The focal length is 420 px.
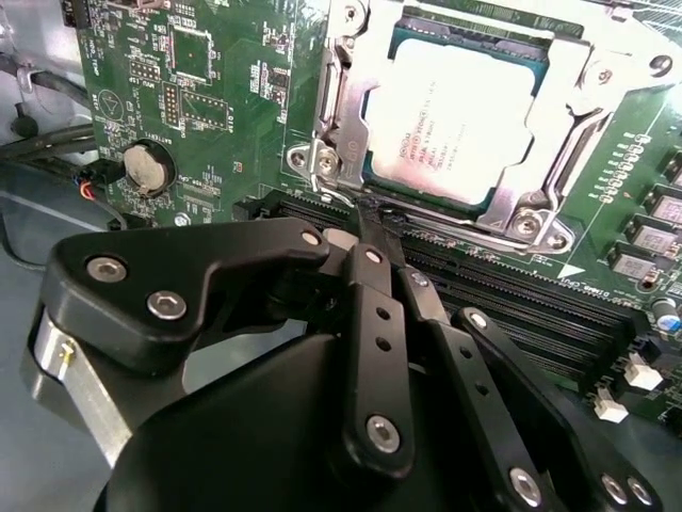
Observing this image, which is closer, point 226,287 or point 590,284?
point 226,287

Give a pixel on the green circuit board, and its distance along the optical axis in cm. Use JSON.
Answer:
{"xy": [204, 107], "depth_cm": 15.8}

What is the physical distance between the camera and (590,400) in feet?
0.505

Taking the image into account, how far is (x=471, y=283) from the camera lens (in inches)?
6.20

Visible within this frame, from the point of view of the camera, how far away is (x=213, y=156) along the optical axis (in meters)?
0.168

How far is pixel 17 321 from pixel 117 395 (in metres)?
0.128

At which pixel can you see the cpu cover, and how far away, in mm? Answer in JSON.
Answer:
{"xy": [346, 96], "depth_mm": 131}

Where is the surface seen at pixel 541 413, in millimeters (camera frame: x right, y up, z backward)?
(45, -35, -93)

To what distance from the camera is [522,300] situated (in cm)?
15.4

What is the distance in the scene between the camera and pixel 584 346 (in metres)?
0.154

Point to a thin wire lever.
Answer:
(338, 194)

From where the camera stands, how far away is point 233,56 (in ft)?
0.470

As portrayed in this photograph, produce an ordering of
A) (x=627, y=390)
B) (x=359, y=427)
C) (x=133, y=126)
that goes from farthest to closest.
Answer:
1. (x=133, y=126)
2. (x=627, y=390)
3. (x=359, y=427)

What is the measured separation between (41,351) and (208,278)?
3.1cm

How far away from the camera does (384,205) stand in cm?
15.1

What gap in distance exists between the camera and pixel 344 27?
12.1 centimetres

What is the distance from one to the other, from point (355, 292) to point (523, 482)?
0.156 ft

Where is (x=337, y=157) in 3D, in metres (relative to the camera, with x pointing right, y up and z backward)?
(-0.001, 0.033, -0.144)

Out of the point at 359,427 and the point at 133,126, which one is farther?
the point at 133,126
